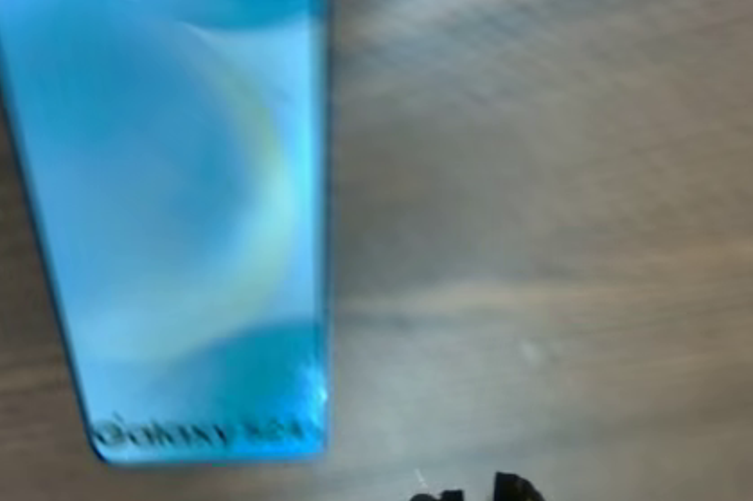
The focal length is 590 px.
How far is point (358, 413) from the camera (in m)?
0.21
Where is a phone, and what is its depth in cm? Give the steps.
Pixel: (162, 83)
Edges: (34, 229), (323, 227)
Span in pixels = √((323 - 34)² + (229 - 227)²) = 289 px
Actual span ≈ 7.5 cm
Depth = focal length · actual span / span in pixels = 590 · 7.5 / 289 = 15.3 cm
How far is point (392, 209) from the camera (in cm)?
17.7
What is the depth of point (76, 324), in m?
0.17
